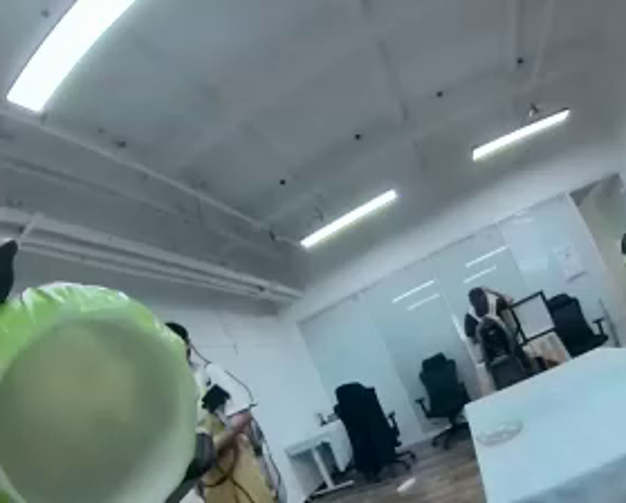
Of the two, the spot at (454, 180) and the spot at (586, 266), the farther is the spot at (454, 180).
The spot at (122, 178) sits 3.11 m from the camera.
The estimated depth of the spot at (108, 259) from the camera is 2.59 m.
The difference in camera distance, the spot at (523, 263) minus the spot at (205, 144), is 0.58 m.
